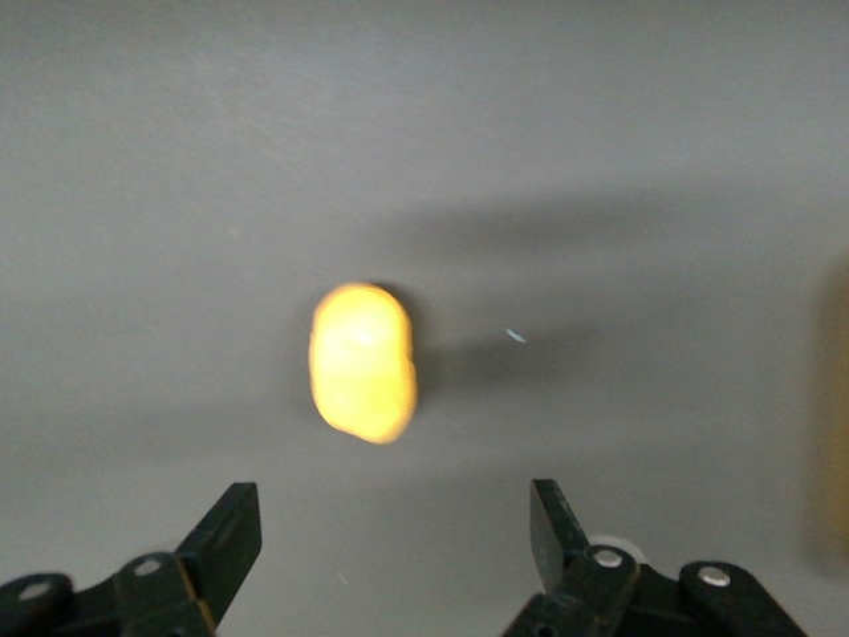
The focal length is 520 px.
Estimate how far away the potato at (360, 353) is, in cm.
29.4
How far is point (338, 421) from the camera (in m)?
0.285
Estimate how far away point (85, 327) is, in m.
0.314
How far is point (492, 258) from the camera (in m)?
0.305
